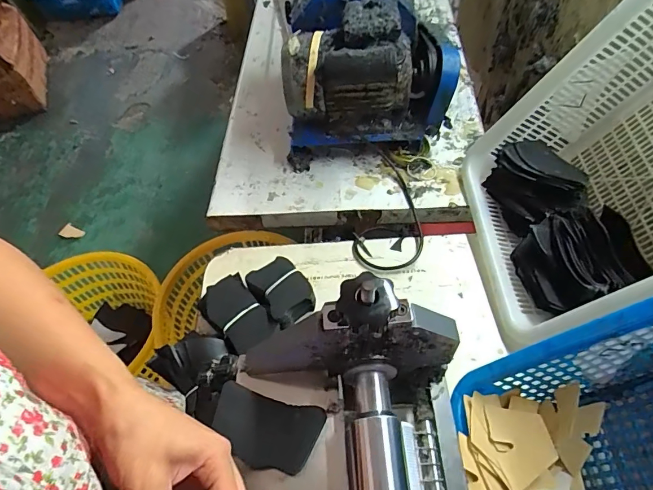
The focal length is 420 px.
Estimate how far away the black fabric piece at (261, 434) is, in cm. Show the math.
Edge pixels: (213, 415), (315, 445)
Physical size ≈ 9.0 cm
Size in the image = sqrt((315 - 213)^2 + (445 - 415)^2) = 106 px
Depth = focal length * physical size / size in the image = 420 * 9.0 / 106 = 35.7 cm
